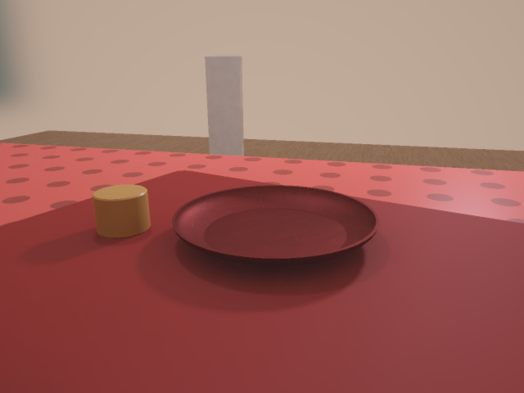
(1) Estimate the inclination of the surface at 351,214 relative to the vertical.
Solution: ~59 degrees.
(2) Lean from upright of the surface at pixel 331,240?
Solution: ~90 degrees.
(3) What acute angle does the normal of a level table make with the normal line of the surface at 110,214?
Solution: ~90 degrees.
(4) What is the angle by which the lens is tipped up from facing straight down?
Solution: ~72 degrees.
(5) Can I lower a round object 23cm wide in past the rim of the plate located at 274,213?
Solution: No.
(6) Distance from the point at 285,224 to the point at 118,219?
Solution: ~12cm.
